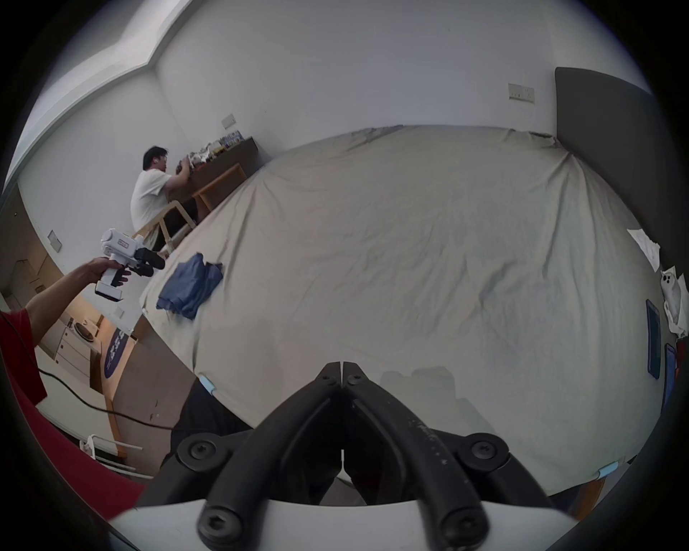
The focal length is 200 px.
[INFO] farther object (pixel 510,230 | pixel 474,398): Pixel 510,230
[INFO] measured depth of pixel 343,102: 100.5 centimetres
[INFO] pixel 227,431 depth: 22.5 centimetres
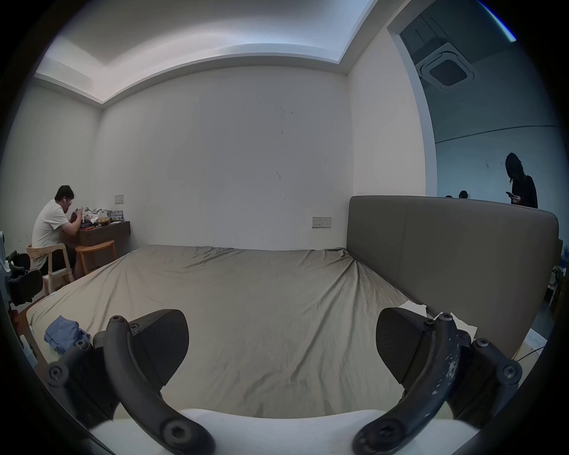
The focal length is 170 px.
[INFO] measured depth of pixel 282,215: 143.3 centimetres
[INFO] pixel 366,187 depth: 121.1 centimetres
